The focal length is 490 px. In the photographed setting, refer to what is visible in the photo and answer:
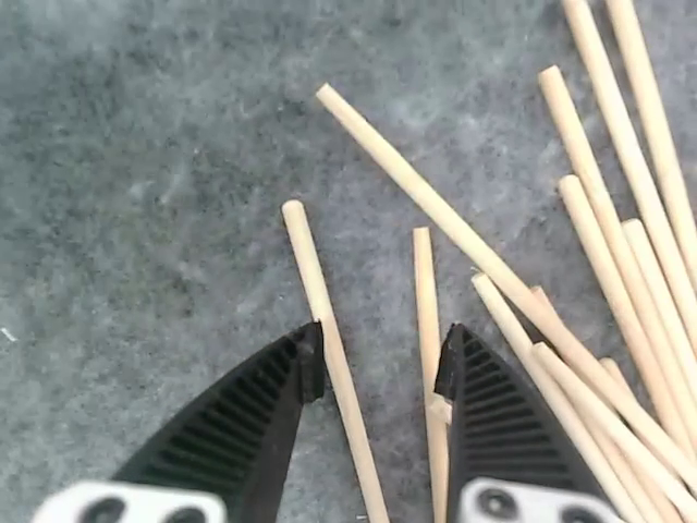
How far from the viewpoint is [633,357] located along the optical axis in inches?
6.19

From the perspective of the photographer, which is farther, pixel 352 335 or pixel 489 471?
pixel 352 335

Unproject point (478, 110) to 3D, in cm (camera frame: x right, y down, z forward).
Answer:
(3.9, -4.3, 14.3)

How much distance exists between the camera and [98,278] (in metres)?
0.135

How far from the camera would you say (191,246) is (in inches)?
5.40

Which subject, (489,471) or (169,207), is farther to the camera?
(169,207)

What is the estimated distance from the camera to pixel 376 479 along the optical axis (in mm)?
148

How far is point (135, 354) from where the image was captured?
0.453 ft

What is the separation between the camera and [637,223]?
14.9 centimetres

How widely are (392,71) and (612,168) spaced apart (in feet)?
0.240

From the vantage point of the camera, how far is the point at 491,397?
0.102m

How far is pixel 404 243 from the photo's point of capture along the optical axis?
0.145 meters

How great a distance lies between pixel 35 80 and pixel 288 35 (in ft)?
0.217

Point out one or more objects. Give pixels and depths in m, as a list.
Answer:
- wooden chopsticks (610,274): 0.150 m

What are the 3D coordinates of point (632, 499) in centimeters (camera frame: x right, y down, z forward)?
(9.2, 7.7, 15.8)

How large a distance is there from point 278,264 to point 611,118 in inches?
4.22

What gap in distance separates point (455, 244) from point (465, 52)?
55 millimetres
